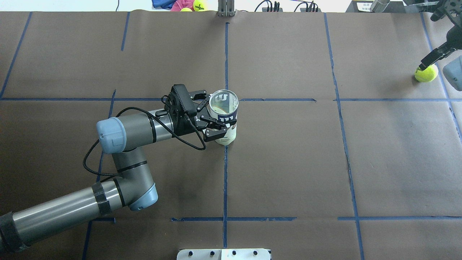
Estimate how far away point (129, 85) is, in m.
0.912
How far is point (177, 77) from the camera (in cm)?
93.2
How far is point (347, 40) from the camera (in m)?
0.988
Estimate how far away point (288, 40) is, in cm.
98.9
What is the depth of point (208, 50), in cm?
97.4
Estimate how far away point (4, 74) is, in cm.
92.9
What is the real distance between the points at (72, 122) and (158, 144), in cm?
31.1
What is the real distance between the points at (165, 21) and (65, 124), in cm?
54.3
